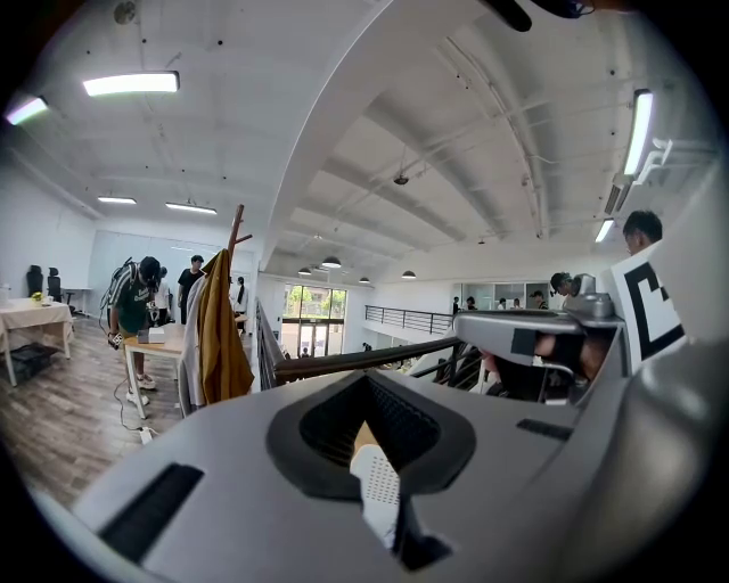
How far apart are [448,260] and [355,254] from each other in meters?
3.318

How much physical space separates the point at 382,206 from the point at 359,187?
33.78 inches

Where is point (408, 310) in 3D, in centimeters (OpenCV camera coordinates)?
(151.8, 77.9, 592.2)

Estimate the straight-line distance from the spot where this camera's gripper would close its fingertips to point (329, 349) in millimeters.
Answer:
6140

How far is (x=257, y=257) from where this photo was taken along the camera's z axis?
4.257 metres

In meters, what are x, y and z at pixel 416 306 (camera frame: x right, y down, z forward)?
(1.790, 0.654, 5.861)

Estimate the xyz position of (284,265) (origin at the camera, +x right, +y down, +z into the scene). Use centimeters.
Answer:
(-290.9, -80.7, 577.9)

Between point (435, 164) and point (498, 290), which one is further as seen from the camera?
point (498, 290)

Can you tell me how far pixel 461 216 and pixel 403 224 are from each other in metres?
1.618

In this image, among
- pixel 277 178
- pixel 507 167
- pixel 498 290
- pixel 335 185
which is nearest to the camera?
pixel 507 167

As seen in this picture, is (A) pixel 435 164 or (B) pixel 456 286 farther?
(B) pixel 456 286

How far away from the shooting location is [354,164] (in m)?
2.658

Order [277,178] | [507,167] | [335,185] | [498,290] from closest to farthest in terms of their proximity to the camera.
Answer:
[507,167]
[277,178]
[335,185]
[498,290]

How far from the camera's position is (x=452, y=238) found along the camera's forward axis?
493.5cm

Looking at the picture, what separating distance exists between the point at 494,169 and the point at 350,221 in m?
3.518

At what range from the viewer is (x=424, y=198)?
3498mm

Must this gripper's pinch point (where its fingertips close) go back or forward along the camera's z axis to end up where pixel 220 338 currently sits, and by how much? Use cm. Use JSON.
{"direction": "forward", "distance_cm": 40.6}

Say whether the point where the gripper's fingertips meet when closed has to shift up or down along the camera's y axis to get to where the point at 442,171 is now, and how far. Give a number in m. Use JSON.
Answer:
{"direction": "up", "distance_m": 1.927}

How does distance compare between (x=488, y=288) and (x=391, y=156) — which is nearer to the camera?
(x=391, y=156)

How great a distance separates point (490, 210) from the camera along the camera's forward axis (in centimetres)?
332.4

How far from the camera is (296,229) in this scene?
4.670m

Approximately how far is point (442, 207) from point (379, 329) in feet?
14.321

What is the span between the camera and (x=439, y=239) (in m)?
5.443

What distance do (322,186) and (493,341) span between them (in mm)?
3940

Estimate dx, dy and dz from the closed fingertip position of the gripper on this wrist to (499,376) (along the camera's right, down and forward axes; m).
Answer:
(0.119, 0.030, 0.017)

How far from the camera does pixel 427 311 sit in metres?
5.672

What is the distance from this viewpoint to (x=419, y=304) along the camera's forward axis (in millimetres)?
5830
